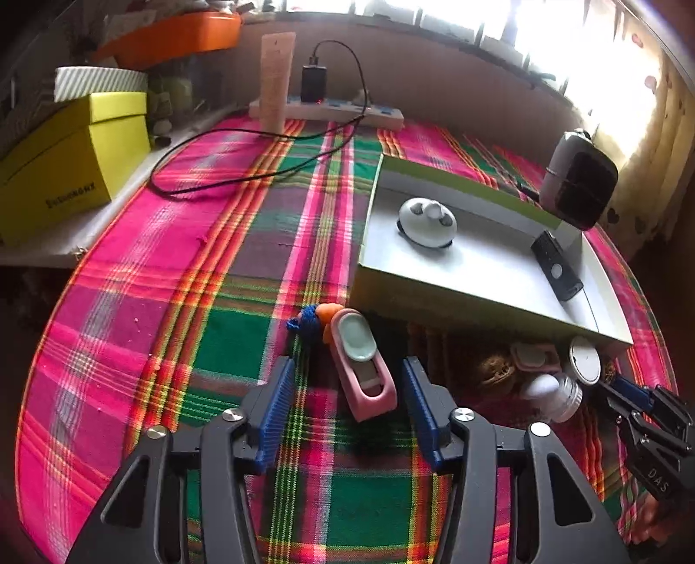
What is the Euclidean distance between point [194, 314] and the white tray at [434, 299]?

13.1 cm

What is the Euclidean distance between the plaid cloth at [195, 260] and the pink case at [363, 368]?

13.1 cm

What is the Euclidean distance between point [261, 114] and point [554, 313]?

38.7 cm

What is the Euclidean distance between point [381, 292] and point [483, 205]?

17.0 cm

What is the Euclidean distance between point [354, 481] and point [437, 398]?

5.5 cm

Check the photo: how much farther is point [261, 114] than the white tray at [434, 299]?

14.6 cm

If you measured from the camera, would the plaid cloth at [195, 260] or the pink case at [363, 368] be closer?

the pink case

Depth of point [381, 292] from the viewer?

13.1 cm

